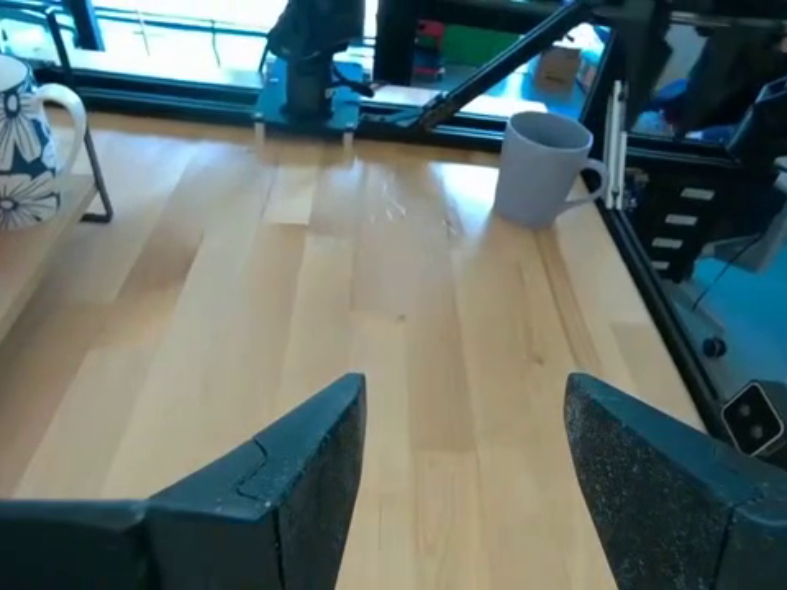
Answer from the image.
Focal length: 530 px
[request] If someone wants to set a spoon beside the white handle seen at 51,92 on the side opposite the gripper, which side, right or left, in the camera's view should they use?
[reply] Left
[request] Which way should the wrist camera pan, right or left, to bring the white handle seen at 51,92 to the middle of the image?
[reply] Left
